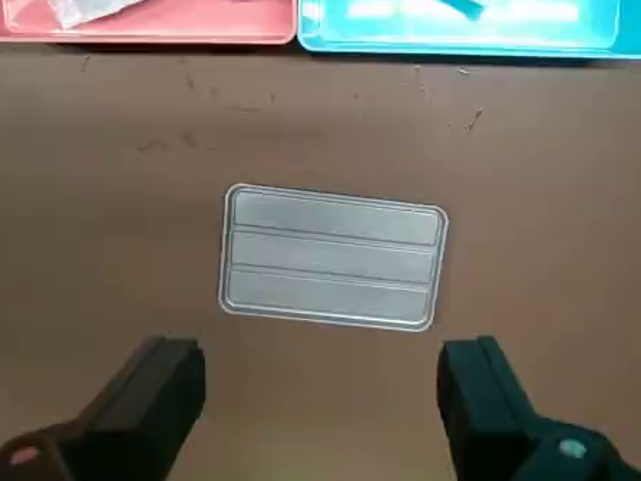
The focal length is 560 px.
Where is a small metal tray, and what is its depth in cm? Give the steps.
Pixel: (307, 256)
Edge pixels: (222, 247), (439, 269)
Size in pixels = sqrt((439 - 222)**2 + (269 - 247)**2) = 218 px
Physical size ~ 23.8 cm
Depth = focal length * physical size / size in pixels = 560 * 23.8 / 218 = 61.1 cm
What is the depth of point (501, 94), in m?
0.570
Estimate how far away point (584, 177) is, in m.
0.586
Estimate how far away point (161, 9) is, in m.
0.556
